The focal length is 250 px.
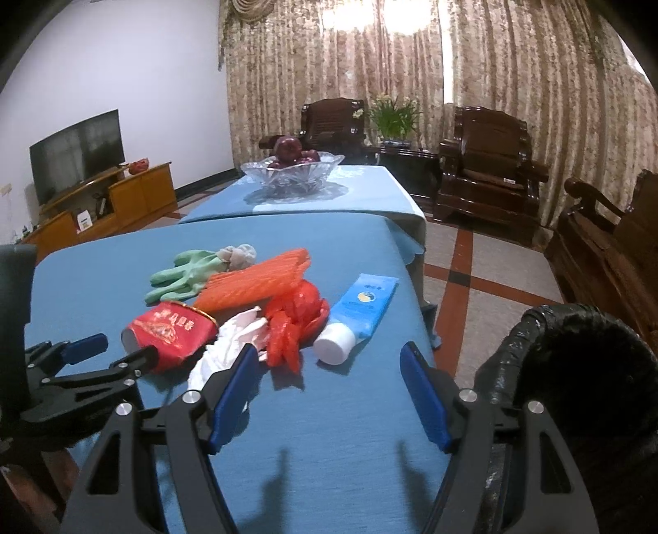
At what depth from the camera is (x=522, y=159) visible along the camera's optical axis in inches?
60.11

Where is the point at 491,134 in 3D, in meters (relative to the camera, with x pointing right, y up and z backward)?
(1.430, 1.286, -1.608)

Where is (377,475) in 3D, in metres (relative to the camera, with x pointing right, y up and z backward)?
(0.030, -0.122, -0.120)

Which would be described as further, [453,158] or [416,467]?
[453,158]

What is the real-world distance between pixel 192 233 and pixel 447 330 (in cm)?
87.4

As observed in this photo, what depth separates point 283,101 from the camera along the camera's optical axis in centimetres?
257.4

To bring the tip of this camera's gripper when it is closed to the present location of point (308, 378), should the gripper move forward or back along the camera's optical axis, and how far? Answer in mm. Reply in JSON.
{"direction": "forward", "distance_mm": 59}

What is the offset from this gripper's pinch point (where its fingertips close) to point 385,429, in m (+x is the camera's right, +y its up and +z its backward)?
(0.037, -0.065, -0.019)

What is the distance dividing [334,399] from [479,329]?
2.950ft

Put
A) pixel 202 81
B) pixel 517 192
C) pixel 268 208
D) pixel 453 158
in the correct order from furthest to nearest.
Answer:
pixel 202 81, pixel 453 158, pixel 517 192, pixel 268 208

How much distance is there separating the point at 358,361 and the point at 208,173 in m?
3.832

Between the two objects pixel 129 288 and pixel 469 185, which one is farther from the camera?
pixel 469 185

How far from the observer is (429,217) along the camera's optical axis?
177.2 cm

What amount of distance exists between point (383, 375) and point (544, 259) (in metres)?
1.804

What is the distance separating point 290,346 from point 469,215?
71.26 inches

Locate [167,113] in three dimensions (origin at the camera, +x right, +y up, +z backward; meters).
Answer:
(-2.053, 2.110, -2.181)

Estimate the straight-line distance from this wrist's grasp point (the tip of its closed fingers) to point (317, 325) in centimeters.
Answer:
8.6

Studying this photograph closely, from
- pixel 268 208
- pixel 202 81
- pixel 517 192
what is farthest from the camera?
pixel 202 81

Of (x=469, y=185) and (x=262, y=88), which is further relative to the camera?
(x=262, y=88)

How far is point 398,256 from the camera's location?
1.150 feet

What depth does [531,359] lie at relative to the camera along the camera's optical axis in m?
0.155

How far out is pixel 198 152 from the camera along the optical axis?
112.83 inches

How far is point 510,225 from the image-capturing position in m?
1.425

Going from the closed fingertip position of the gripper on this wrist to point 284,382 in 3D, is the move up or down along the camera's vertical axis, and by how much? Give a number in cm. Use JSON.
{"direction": "down", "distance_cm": 4.4}

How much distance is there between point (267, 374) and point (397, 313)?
0.138 m

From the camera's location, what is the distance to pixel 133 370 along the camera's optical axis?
0.399ft

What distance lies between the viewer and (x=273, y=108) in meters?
2.684
